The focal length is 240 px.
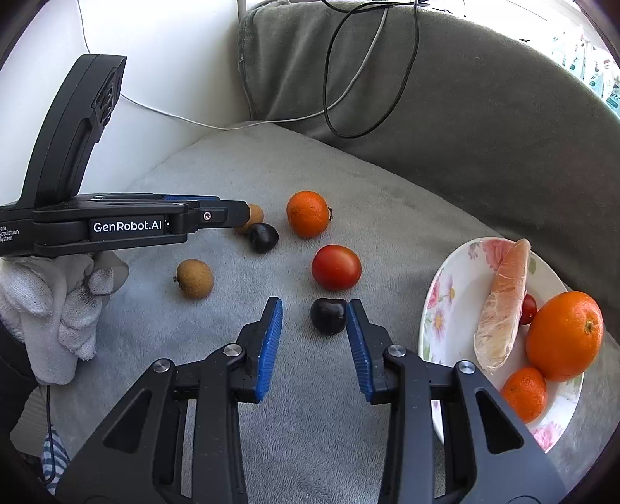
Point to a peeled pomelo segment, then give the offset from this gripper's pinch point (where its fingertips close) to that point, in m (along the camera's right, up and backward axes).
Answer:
(504, 306), offset (0.128, -0.005, 0.012)

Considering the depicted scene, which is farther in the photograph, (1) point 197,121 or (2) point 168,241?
(1) point 197,121

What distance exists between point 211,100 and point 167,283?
0.29m

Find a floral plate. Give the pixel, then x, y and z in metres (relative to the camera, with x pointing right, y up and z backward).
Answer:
[452, 306], at (0.092, -0.041, -0.133)

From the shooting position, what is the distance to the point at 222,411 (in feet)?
0.16

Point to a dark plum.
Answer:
(328, 315)

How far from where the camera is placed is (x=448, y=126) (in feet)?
0.62

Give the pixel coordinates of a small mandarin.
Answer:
(524, 394)

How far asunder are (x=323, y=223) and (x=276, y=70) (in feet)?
0.82

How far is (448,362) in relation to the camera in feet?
0.37

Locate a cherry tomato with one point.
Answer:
(528, 308)

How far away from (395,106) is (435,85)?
5.4cm

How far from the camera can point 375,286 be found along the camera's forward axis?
166 mm

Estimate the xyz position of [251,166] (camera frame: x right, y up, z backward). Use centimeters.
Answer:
(-6.9, 9.1, -26.0)

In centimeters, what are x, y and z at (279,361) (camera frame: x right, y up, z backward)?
(-2.0, -7.2, -13.4)

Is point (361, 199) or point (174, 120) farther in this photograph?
point (174, 120)

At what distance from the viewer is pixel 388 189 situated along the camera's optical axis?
23.0cm

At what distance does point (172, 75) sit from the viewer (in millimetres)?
223

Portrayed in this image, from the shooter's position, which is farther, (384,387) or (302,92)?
(302,92)

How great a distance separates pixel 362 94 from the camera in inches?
9.02

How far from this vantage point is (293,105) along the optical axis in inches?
11.78

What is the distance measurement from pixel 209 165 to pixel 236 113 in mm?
148
